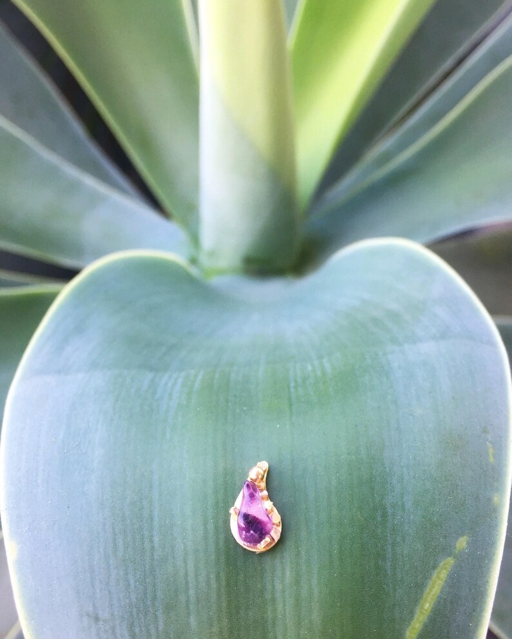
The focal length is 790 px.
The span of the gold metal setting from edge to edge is 0.5 inches.
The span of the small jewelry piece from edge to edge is 0.5 inches.
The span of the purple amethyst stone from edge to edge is 0.3 inches.
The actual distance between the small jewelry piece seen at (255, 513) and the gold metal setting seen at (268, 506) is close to 0.2 inches.
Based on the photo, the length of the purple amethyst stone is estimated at 0.6 inches.
